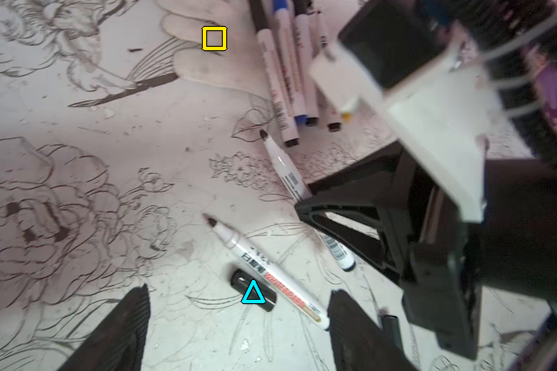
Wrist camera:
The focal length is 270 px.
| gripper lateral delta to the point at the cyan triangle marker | Right: 1cm. |
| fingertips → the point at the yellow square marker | 20cm. |
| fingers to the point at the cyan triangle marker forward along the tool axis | 7cm. |
